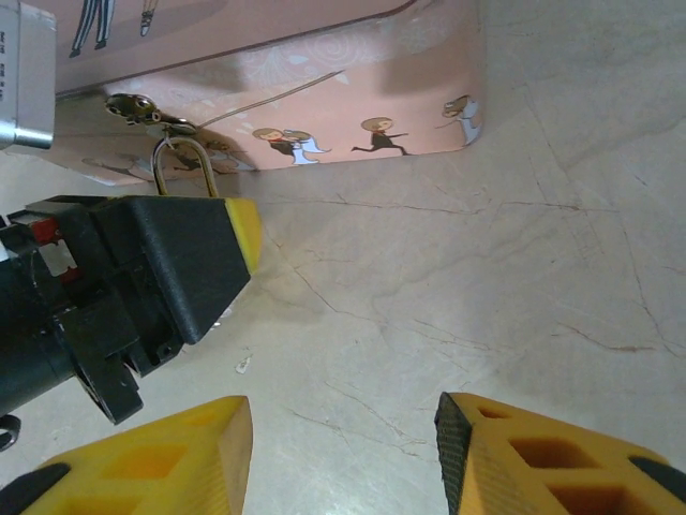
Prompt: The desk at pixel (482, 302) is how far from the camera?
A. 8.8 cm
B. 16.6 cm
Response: B

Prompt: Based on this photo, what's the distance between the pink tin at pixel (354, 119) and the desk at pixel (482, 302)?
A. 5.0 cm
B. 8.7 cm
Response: B

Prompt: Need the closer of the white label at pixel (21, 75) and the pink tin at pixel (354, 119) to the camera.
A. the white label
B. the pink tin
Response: A

